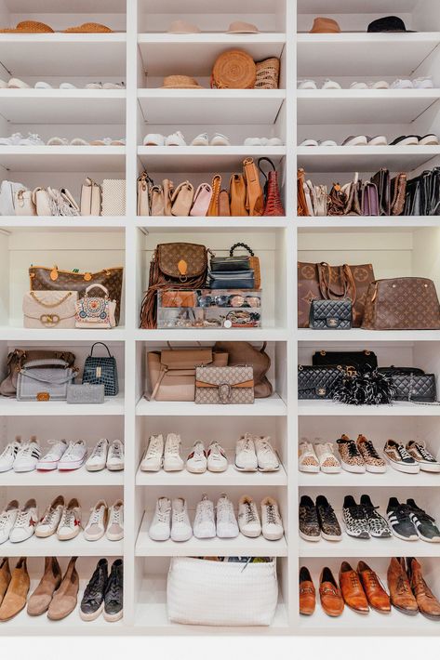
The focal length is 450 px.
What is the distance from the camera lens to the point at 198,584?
6.52ft

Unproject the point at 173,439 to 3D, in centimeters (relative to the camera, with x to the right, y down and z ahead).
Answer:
(-23, 55, 224)

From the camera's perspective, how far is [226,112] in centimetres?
225

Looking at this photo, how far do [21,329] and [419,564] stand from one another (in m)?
2.25

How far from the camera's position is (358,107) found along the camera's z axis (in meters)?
2.20

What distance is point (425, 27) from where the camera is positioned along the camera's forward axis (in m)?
2.27

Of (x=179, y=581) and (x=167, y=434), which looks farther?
(x=167, y=434)

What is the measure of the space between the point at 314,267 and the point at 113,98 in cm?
125

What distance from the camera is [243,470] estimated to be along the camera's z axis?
209 centimetres

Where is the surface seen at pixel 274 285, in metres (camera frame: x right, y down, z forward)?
(0.30, -0.24, 2.42)

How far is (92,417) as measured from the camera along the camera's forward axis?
2.45 metres

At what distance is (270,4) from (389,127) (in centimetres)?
89

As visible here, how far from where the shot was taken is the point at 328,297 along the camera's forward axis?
223 cm

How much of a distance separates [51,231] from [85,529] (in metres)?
1.52

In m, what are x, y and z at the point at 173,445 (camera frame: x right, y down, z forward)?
(-0.23, 0.57, 2.19)

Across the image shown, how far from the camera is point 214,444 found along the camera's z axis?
88.0 inches

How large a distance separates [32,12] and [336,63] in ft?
5.42

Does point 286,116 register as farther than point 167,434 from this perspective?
No

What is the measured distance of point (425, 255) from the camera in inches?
89.3

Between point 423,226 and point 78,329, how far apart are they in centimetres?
169
